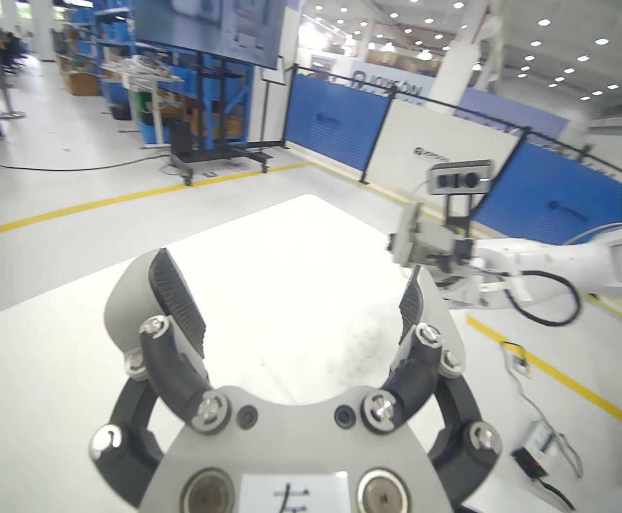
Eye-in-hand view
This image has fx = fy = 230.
From the lens, the spot at [516, 376] is about 1.2 meters away.
Of the spot at [222, 288] and the spot at [175, 130], the one farther from the camera is the spot at [175, 130].
From where the picture was taken, the spot at [444, 174] is about 0.3 meters away.
The spot at [271, 25] appears at a camera distance of 2.0 meters.
A straight line from the spot at [146, 181] to the spot at [271, 25] would be 1.9 meters long.
The estimated distance from the spot at [516, 376] to the spot at [444, 174] is 1.6 meters.
The straight-line distance between the spot at [262, 25] and the spot at [222, 288] is 2.7 meters.
